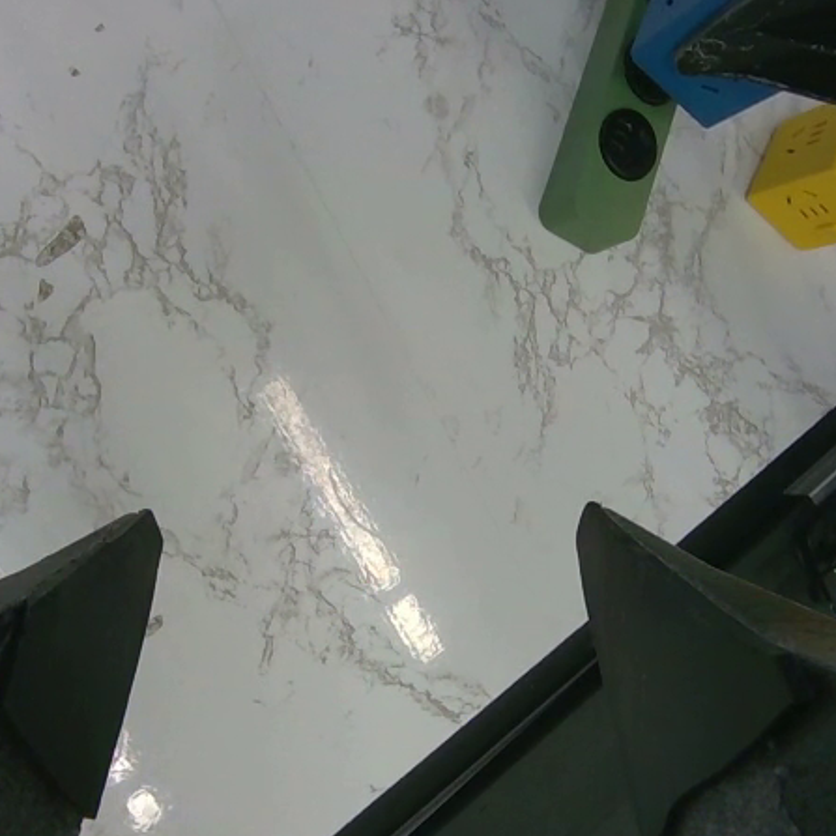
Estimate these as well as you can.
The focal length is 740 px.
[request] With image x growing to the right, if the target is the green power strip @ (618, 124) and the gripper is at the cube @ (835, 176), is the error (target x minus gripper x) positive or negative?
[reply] negative
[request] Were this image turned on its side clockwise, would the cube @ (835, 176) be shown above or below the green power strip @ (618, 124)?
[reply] below
